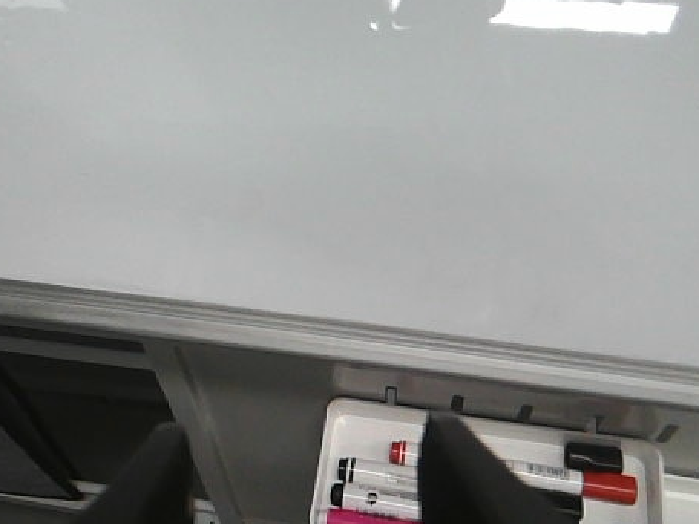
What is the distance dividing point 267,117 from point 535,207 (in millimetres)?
118

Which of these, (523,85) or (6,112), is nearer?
(523,85)

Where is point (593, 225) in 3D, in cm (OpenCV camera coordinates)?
(10.0, -1.5, 31.4)

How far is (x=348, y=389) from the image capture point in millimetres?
468

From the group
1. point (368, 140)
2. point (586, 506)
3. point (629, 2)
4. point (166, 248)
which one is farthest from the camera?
point (586, 506)

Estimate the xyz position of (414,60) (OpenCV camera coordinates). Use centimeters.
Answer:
(2.6, -8.0, 30.1)

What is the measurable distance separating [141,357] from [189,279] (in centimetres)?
13.6

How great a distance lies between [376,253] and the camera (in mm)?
330

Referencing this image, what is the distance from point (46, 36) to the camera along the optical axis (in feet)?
1.043

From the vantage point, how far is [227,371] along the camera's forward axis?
0.462 meters

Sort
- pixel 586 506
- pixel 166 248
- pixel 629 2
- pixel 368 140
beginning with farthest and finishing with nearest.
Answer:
pixel 586 506
pixel 166 248
pixel 368 140
pixel 629 2

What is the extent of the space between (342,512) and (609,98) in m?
0.277

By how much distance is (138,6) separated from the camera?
30.9 centimetres

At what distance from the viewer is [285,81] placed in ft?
1.019

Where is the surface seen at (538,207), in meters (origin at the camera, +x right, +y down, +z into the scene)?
(0.078, -0.022, 0.314)

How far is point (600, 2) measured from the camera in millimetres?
286

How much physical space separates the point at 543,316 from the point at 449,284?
0.042 metres

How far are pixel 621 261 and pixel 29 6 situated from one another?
0.886ft

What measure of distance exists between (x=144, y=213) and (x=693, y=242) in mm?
233

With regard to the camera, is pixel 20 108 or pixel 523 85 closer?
pixel 523 85

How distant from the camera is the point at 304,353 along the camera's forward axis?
1.135 feet

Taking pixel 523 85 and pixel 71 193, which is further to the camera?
pixel 71 193

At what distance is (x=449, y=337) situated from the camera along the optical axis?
33.9 cm
